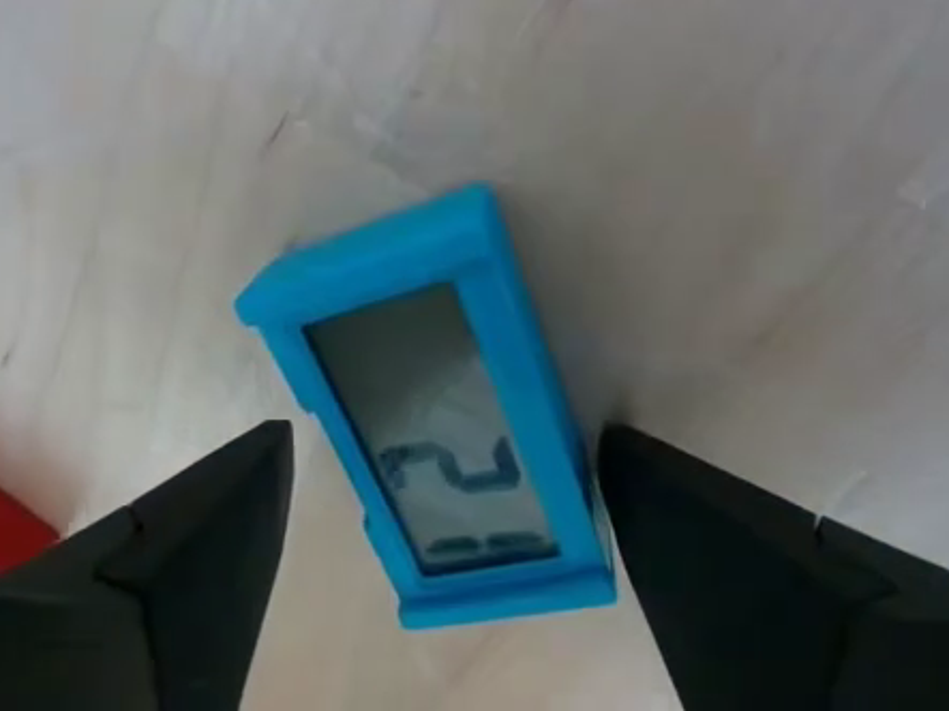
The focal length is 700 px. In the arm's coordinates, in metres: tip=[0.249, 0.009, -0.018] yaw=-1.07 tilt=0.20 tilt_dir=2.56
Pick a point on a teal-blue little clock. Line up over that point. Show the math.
Teal-blue little clock: pixel (429, 444)
Spot straight below the gripper: (447, 453)
Offset right in the image ≈ -0.001 m
Offset up in the image ≈ 0.010 m
Image right, in the arm's axes = (cos(yaw), sin(yaw)) = (cos(-1.07), sin(-1.07)) = (0.480, -0.877)
Image up, in the arm's axes = (-sin(yaw), cos(yaw)) = (0.877, 0.480)
Move = offset right × image right + offset up × image up = -0.001 × (0.480, -0.877) + 0.010 × (0.877, 0.480) = (0.008, 0.006) m
Goal = tip + move = (0.249, 0.009) + (0.008, 0.006) = (0.257, 0.015) m
Length of the move = √(0.008² + 0.006²) = 0.010 m
Lined up to begin with (within 0.02 m)? 0.010 < 0.02, so yes
